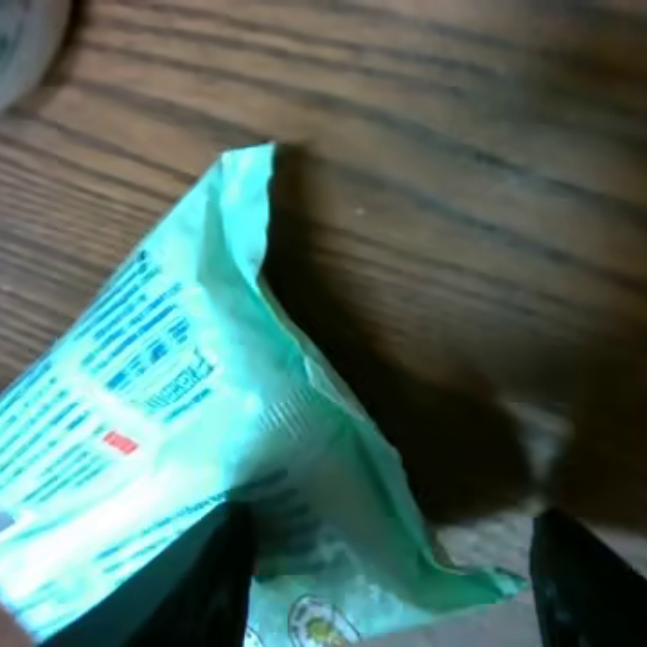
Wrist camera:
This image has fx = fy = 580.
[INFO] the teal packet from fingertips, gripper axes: 34 millimeters left; 19 millimeters up; 7 millimeters forward
